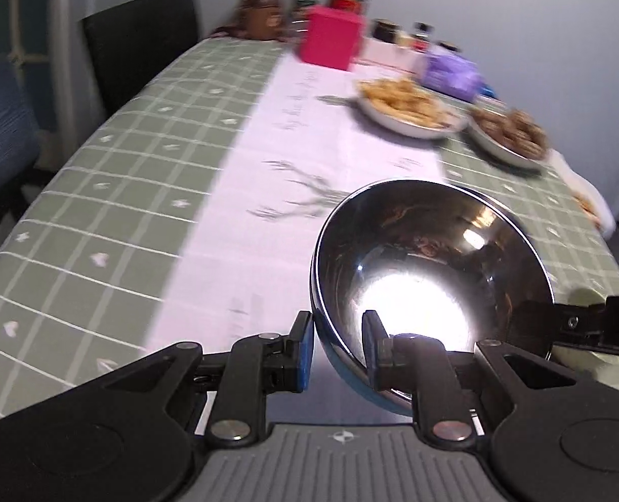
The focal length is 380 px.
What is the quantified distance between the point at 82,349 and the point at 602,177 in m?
1.639

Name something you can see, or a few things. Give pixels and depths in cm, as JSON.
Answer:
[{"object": "green checked cloth", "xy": [102, 206], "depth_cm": 34.7}]

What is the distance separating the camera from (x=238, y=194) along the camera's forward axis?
1.308 ft

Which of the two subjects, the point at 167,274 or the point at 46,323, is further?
the point at 167,274

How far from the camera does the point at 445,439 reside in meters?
0.057

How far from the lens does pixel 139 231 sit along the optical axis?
1.101 ft

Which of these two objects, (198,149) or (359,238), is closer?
(359,238)

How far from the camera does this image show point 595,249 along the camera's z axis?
0.467m

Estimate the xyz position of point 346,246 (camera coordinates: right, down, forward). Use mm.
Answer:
(19, -2, 191)

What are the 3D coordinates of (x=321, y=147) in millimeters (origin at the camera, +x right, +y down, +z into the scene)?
(15, -140, 498)

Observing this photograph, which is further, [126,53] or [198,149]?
[126,53]

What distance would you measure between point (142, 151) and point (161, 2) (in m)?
0.438

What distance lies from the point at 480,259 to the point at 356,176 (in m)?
0.286

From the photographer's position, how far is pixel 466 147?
0.605m

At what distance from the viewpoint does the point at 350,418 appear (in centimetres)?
25.2

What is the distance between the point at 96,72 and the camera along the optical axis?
472 mm

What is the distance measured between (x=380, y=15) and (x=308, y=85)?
1.362 feet

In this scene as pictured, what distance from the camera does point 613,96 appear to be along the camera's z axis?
90.5 centimetres
